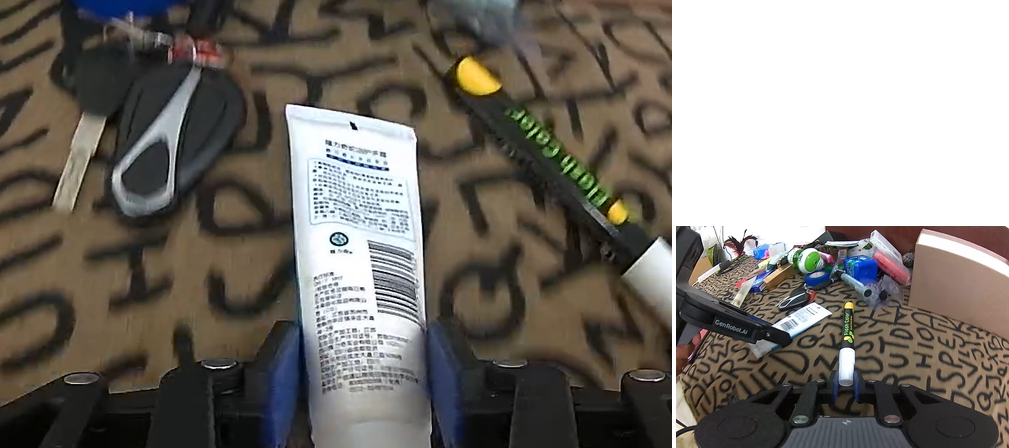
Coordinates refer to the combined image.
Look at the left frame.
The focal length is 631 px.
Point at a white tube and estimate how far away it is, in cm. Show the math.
Pixel: (354, 231)
Endpoints: (300, 311), (425, 302)
Size in the image = sqrt((425 - 300)**2 + (311 - 302)**2) = 125 px
Physical size ~ 3.0 cm
Depth = focal length * physical size / size in the image = 631 * 3.0 / 125 = 15.1 cm
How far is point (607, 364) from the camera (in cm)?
18.0
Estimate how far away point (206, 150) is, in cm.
19.5
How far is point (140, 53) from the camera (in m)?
0.223
